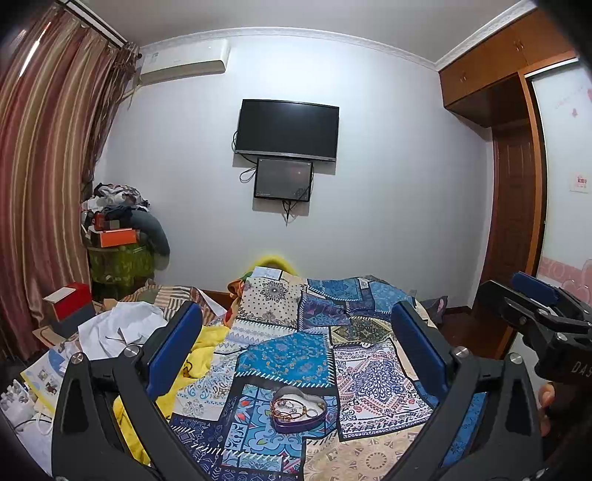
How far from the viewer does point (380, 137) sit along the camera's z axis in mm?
1612

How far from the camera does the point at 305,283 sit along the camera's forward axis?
101.4 cm

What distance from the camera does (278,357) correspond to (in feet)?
1.604

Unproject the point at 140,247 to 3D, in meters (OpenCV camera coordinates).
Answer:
(-1.158, 0.064, 1.393)

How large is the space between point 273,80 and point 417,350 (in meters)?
1.948

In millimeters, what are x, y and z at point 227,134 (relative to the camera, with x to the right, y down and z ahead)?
(-529, -797, 1557)

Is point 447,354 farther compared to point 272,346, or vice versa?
point 272,346

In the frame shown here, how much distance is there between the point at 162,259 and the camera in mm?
1678

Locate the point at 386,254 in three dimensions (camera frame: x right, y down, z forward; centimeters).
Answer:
(73.7, 13.2, 177.3)

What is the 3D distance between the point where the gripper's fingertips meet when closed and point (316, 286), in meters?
0.947

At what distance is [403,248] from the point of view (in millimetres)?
1771

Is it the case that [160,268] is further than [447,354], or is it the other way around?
[160,268]

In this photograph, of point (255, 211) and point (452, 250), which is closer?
point (255, 211)

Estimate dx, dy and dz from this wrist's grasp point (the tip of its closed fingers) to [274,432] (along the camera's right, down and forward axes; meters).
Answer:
(-0.037, 0.292, 0.148)

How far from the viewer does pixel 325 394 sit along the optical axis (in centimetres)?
38.6

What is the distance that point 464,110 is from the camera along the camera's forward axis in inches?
57.42

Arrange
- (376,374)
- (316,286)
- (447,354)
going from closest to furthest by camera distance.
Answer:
(447,354) → (376,374) → (316,286)

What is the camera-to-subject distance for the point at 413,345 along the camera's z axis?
0.301 ft

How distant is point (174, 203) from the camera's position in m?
1.615

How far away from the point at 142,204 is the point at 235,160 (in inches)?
31.83

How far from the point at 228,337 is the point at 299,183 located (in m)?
1.174

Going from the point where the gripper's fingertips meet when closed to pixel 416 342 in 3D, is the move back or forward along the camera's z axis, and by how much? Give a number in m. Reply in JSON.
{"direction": "back", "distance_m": 0.042}

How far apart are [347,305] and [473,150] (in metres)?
2.089

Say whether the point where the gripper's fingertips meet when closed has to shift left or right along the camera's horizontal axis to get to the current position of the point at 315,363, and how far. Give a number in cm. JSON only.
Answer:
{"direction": "right", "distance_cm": 4.5}

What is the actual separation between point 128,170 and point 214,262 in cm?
117.0

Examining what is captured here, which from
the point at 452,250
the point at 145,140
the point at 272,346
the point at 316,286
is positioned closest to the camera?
the point at 272,346

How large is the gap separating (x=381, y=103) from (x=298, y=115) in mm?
736
